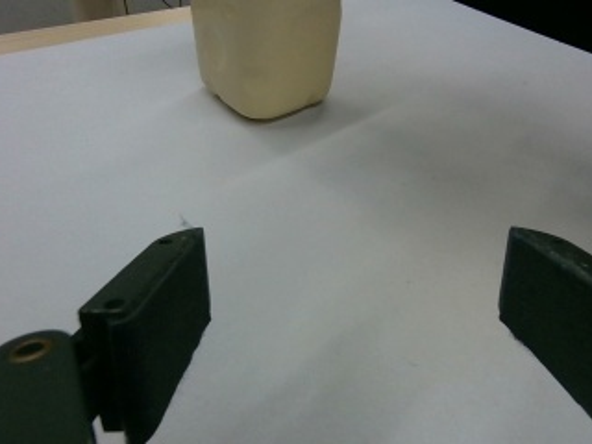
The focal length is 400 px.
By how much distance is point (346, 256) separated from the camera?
0.702ft

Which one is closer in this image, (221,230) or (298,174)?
(221,230)

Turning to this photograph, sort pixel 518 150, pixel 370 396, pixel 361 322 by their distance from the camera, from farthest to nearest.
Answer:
pixel 518 150 → pixel 361 322 → pixel 370 396

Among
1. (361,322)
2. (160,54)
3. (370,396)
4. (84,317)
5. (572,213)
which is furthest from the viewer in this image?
(160,54)

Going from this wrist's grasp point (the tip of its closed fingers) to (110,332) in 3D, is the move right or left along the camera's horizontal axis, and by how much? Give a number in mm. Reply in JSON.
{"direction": "left", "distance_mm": 46}

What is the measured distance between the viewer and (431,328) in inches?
7.29

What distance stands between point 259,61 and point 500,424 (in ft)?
0.770

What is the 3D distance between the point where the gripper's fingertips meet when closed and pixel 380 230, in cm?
12.1

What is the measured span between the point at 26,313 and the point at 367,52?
0.364m

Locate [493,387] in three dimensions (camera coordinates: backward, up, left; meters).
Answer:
(-0.166, -0.071, -0.085)

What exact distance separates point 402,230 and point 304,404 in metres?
0.114

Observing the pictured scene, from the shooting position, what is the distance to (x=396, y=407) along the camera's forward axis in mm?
159

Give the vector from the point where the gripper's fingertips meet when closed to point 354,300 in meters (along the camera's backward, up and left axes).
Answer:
(-0.081, -0.031, -0.011)

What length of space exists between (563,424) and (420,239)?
0.354 feet

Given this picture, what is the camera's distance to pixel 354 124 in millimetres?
308

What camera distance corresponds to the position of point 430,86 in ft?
1.203

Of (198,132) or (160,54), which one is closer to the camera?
(198,132)

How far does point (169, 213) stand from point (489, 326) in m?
0.177

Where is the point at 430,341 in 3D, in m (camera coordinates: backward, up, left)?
(-0.180, -0.055, -0.062)

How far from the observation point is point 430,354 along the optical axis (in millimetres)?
176

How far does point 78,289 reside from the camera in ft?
0.620

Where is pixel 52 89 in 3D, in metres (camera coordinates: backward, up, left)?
(-0.310, 0.099, 0.180)

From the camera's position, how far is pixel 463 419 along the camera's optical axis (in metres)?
0.157

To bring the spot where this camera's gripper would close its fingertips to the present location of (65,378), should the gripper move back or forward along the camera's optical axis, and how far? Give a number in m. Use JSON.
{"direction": "back", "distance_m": 0.056}

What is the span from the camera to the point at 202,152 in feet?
0.881

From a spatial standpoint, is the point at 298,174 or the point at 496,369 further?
the point at 298,174

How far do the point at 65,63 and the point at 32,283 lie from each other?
0.228m
